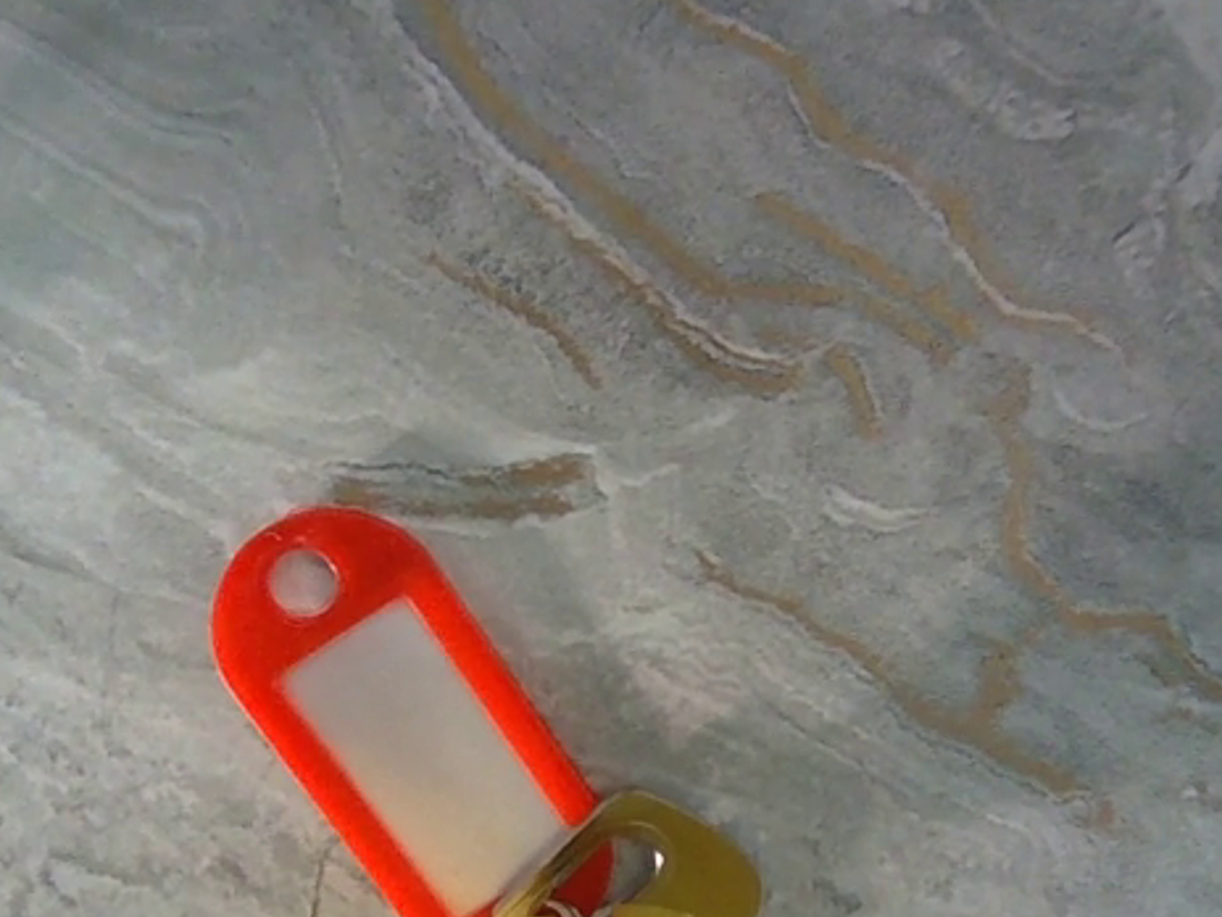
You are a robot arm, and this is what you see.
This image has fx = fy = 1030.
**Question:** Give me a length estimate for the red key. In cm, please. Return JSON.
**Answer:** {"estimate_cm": 4.1}

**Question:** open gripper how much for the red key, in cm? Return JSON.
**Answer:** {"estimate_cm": 2.3}

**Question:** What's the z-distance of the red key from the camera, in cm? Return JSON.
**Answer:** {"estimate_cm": 9.7}

